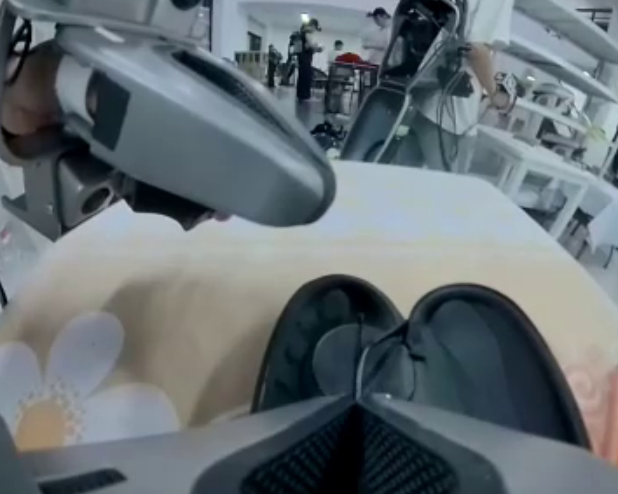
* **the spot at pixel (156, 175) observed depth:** 84mm.
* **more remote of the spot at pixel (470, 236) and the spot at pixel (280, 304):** The spot at pixel (470, 236).
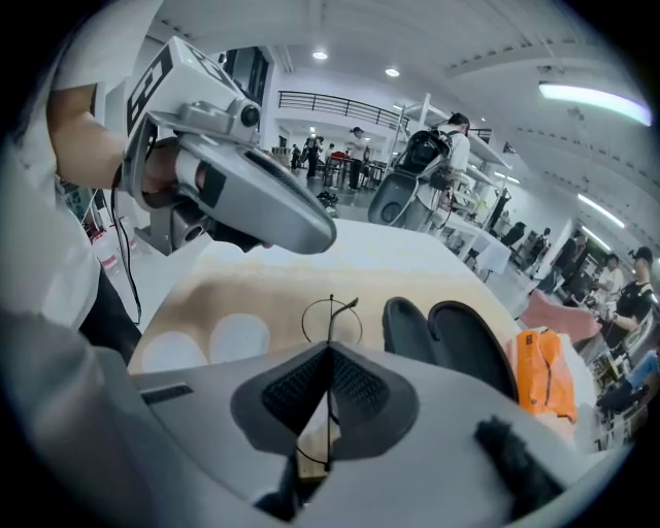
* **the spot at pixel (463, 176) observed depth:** 1824mm.
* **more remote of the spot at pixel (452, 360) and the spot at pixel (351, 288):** The spot at pixel (351, 288).
